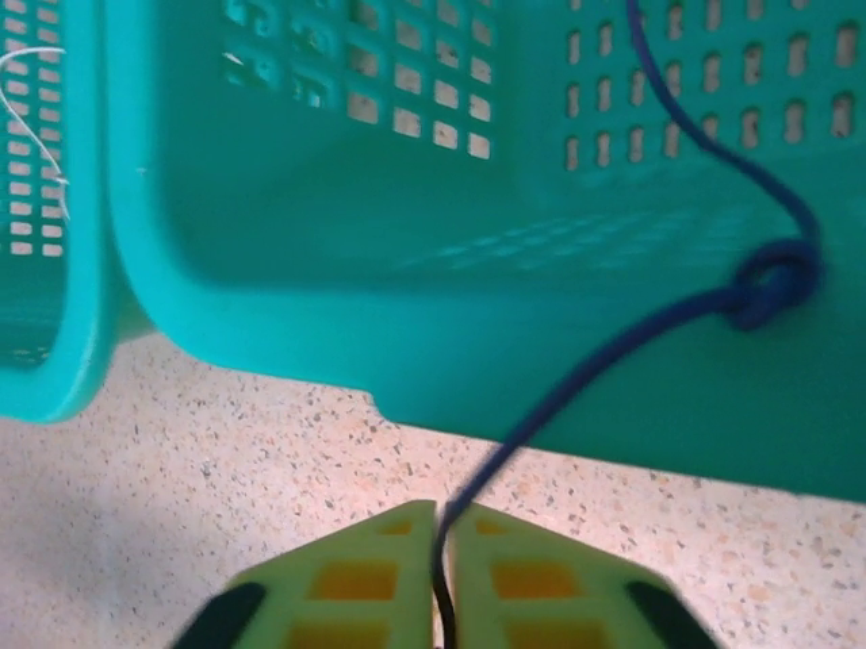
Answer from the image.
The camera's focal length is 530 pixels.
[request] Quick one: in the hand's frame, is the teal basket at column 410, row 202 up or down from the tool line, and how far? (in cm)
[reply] up by 4.3cm
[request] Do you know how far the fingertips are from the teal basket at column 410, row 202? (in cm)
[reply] 7.4cm
